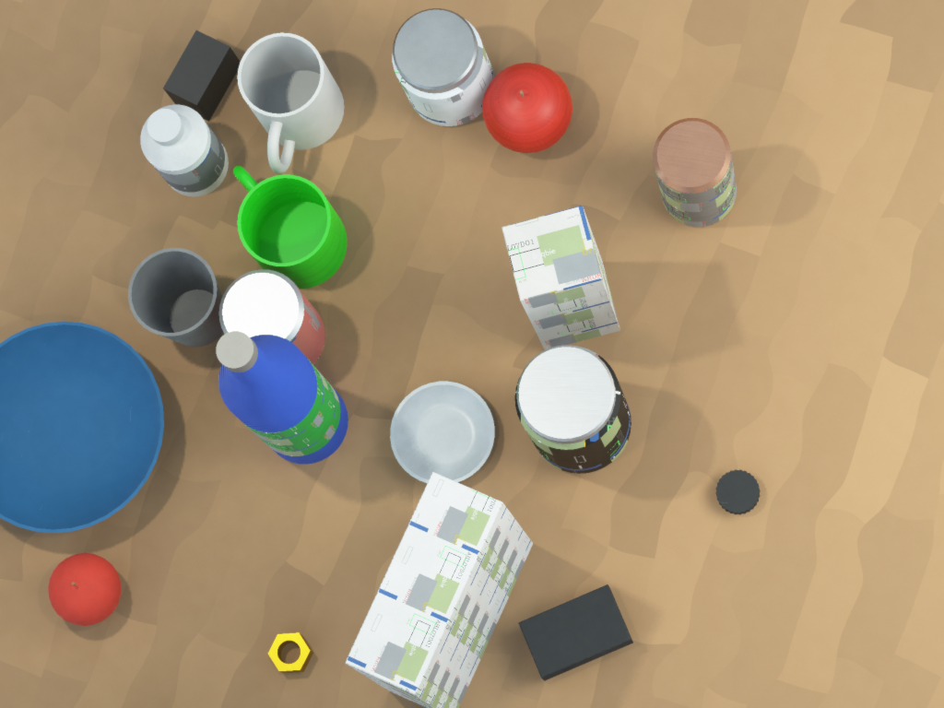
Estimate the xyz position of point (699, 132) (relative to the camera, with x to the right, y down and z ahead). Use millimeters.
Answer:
(192, -187, 2460)

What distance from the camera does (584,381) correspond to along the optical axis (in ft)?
7.90

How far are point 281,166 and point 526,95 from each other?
22.6 cm

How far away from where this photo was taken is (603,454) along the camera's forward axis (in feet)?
8.14

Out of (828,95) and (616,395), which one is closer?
(616,395)

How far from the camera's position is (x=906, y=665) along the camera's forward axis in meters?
2.46

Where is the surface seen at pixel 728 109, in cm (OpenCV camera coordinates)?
(22.8, -21.7, 258.8)

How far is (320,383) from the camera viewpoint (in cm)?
244.5

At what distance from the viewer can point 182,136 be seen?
99.67 inches

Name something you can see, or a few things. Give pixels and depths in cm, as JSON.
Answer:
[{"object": "box", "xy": [575, 632], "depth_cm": 248.1}, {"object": "block", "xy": [202, 75], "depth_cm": 260.6}]

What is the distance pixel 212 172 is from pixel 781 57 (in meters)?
0.52

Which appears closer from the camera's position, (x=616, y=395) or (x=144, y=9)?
(x=616, y=395)

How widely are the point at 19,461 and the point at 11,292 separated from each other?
0.516ft

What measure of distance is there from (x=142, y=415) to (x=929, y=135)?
73.5cm

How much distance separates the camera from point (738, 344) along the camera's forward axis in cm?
254.2

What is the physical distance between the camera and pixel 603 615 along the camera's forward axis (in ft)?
8.14

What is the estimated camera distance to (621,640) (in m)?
2.48

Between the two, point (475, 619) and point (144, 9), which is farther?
point (144, 9)
